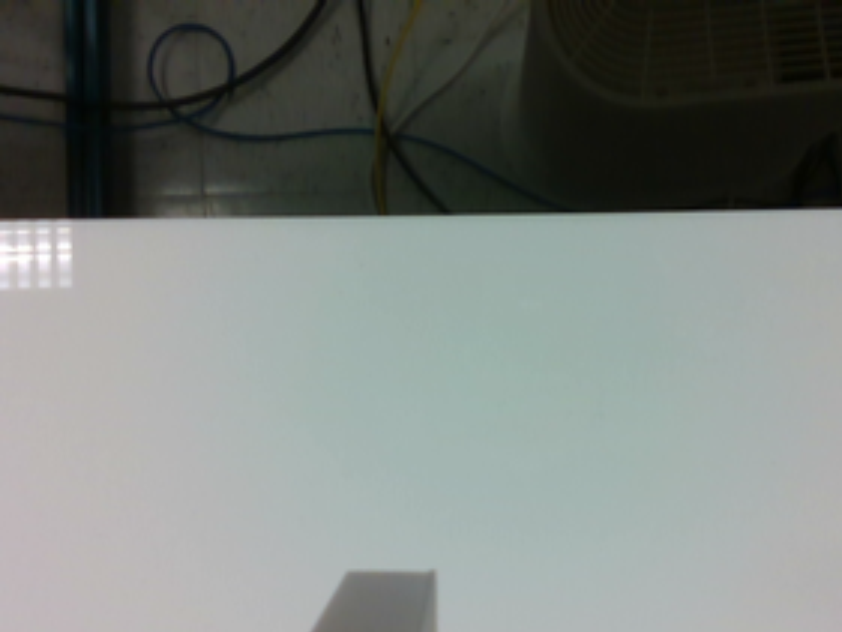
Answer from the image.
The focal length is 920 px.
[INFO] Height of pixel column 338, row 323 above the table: 0.0 centimetres
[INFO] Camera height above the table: 32.1 centimetres
